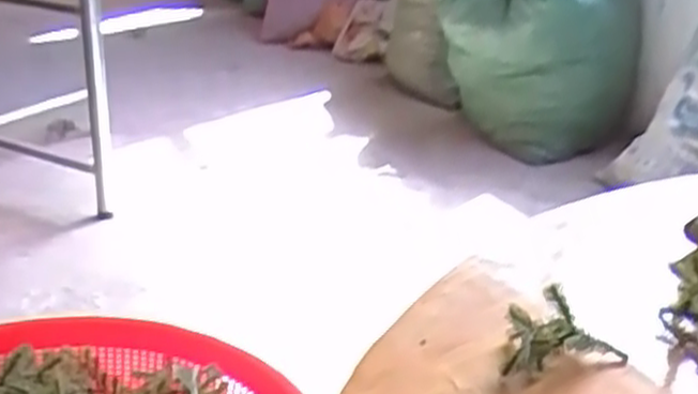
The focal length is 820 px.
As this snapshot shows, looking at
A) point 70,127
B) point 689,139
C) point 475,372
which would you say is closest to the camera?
point 475,372

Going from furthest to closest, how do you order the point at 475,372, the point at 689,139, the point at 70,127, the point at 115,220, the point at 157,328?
the point at 70,127
the point at 689,139
the point at 115,220
the point at 157,328
the point at 475,372

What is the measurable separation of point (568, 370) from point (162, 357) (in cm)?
38.6

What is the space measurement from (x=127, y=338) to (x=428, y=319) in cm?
33.3

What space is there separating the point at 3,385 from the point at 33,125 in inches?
92.95

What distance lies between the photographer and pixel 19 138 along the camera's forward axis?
222.3 centimetres

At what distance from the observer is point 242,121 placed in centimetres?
230.8

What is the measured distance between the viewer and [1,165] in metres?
2.30

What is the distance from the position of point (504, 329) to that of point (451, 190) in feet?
6.62

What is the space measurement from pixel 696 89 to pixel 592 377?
213.8cm

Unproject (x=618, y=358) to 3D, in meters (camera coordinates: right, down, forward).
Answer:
(0.153, 0.091, 0.466)

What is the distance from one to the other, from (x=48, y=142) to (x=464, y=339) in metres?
2.50

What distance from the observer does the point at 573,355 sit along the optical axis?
0.46 m

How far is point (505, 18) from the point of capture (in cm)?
277.6

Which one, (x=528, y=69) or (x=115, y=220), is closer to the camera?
(x=115, y=220)

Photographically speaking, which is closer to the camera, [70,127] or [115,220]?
[115,220]

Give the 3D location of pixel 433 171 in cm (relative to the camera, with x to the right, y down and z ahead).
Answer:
(25.0, -7.5, 243.2)

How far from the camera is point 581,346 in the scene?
0.46 meters

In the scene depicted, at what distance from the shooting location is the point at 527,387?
44.2cm

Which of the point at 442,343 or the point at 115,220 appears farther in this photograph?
the point at 115,220

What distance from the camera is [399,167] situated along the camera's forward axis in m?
2.45

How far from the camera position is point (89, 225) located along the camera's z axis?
2.15 meters

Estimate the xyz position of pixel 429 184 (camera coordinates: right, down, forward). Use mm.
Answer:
(245, -37, 2479)
